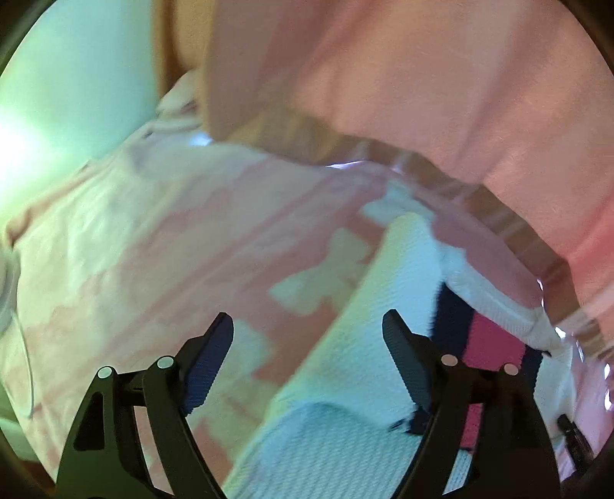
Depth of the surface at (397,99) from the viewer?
8.3 inches
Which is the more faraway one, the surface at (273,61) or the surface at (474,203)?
the surface at (474,203)
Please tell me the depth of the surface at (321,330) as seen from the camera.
7.0 inches
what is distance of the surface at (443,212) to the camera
11.1 inches
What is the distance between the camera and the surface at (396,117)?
9.0 inches
